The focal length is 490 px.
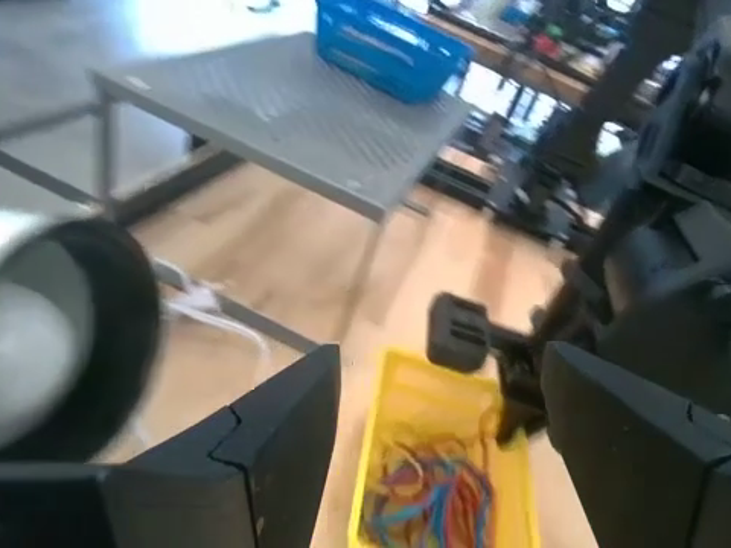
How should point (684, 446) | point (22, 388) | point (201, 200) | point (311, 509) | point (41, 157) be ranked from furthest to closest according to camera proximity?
point (41, 157) → point (201, 200) → point (22, 388) → point (311, 509) → point (684, 446)

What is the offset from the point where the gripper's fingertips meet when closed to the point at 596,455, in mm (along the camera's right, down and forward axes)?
(21, 11, -28)

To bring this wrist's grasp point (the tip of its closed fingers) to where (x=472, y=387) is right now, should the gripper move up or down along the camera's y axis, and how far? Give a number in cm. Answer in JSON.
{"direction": "down", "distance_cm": 5.8}

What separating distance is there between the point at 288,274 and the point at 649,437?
1.442 ft

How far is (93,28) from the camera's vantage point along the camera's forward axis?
3076mm

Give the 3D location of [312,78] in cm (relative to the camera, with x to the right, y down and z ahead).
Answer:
(-5.0, -18.8, 48.1)

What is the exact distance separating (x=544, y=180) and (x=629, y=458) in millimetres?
665

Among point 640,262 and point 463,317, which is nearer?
point 640,262

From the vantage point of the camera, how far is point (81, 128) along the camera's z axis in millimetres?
2277

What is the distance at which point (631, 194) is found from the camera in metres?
0.23

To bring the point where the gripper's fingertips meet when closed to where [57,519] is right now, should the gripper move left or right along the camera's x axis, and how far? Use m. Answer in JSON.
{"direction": "left", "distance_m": 0.041}

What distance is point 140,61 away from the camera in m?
0.39

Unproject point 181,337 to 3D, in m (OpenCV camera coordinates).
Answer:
(-0.142, 0.049, 0.395)

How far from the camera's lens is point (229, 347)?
400 millimetres

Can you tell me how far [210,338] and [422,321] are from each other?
0.20 m

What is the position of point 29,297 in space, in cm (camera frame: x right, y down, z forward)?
(-13.5, 1.0, 20.9)

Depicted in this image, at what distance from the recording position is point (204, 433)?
2.63 inches

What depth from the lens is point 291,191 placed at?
0.61 meters

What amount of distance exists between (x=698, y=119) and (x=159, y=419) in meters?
0.35

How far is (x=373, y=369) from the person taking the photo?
42.5 centimetres

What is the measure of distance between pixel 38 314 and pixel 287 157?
181mm

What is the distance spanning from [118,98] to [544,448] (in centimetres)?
42.7

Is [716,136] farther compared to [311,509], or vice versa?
[716,136]

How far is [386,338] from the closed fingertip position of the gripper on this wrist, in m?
0.35

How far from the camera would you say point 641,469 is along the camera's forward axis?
0.07 m

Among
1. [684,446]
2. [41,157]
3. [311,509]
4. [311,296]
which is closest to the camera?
[684,446]

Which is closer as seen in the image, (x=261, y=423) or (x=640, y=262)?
(x=261, y=423)
